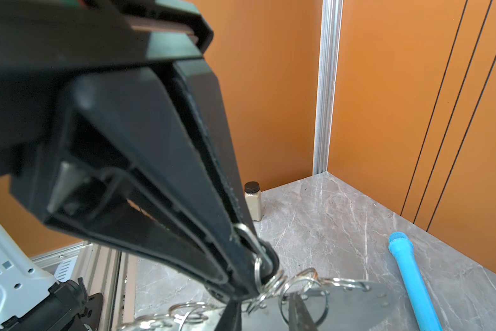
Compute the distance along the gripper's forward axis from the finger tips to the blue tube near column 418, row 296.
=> 196 millimeters
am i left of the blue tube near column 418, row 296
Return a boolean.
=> true
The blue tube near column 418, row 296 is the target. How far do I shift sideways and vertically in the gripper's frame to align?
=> right: 285 millimeters and down: 261 millimeters
